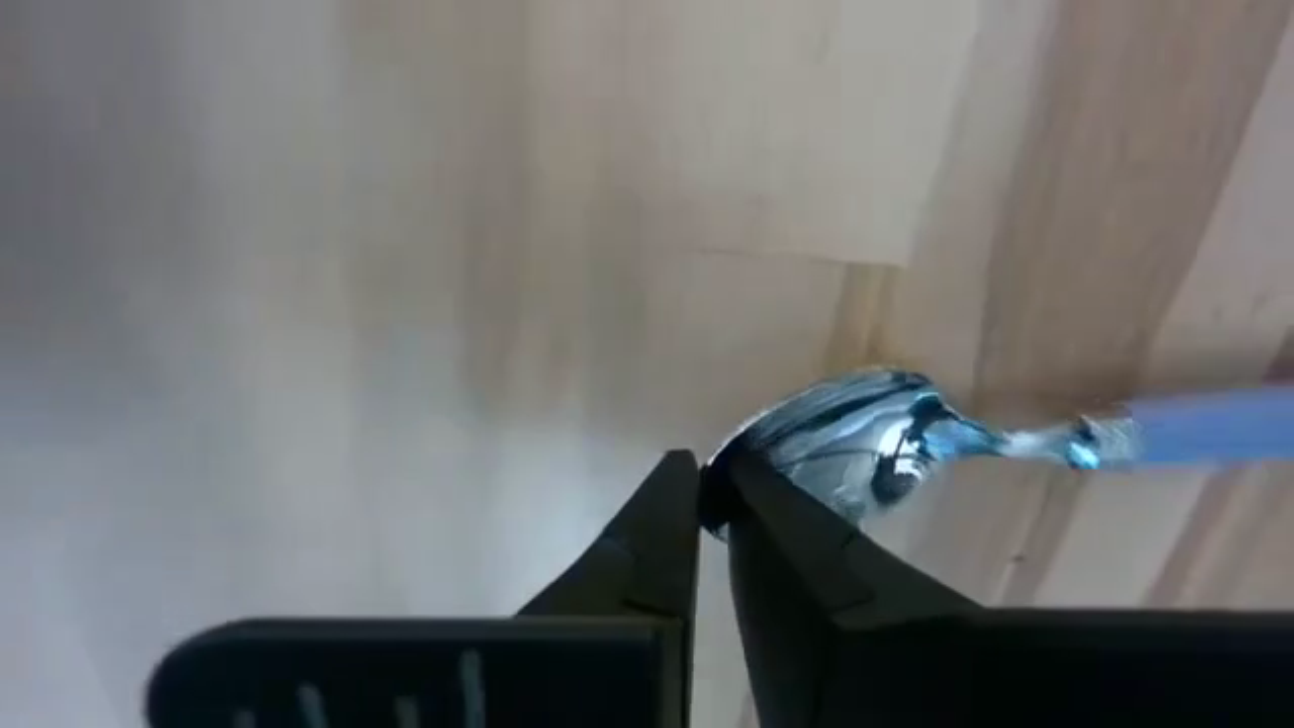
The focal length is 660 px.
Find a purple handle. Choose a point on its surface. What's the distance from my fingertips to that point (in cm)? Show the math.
Where the fingertips would meet: at (712, 484), depth ≈ 11.0 cm
Purple handle: at (1224, 425), depth ≈ 12.4 cm
Ahead = object depth - fingertip depth = 12.4 - 11.0 = 1.4 cm
Right of the fingertips ≈ 9.9 cm
Down from the fingertips ≈ -0.8 cm
Straight-line distance = √(ahead² + right² + down²) = √(1.4² + 9.9² + (-0.8)²) = 10.0 cm
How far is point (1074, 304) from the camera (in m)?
0.11
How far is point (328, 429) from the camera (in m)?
0.10
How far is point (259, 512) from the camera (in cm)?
10.5
